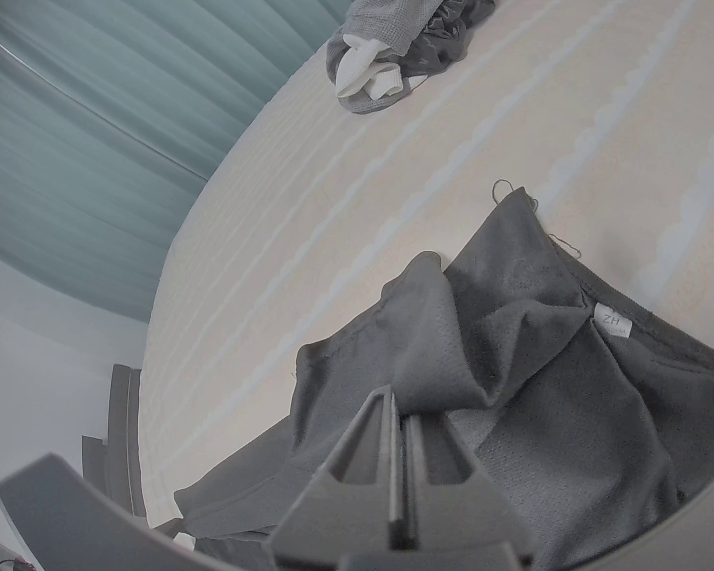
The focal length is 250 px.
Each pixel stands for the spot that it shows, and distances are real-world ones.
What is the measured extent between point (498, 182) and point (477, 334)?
103 millimetres

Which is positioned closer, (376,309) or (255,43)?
(376,309)

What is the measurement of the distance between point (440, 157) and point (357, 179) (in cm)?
9.2

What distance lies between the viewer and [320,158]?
0.319 m

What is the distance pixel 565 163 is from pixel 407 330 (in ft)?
0.472

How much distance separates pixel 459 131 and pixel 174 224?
192.7 centimetres

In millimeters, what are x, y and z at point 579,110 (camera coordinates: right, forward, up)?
(153, 107, 120)

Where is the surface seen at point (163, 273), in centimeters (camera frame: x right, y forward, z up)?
(-105.5, 121.0, 4.0)

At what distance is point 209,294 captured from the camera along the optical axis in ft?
1.529

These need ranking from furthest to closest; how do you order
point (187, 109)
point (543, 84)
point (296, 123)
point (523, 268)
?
point (187, 109), point (296, 123), point (543, 84), point (523, 268)

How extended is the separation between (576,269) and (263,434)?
10.67 inches

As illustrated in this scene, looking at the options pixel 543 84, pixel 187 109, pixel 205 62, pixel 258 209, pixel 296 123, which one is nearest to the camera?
pixel 543 84

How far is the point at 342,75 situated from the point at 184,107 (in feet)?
4.626

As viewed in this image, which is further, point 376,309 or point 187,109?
point 187,109

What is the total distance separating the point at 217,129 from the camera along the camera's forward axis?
1.197 metres

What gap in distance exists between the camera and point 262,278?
0.315 meters

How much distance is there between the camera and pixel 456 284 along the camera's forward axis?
12.9 cm

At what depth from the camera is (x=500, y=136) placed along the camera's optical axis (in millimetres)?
147

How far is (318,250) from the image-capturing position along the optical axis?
249 mm

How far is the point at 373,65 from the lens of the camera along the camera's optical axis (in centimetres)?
22.2

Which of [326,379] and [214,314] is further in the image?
[214,314]

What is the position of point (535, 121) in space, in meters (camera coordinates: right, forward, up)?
(0.127, 0.130, 0.118)

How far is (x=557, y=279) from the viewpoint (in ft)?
0.305
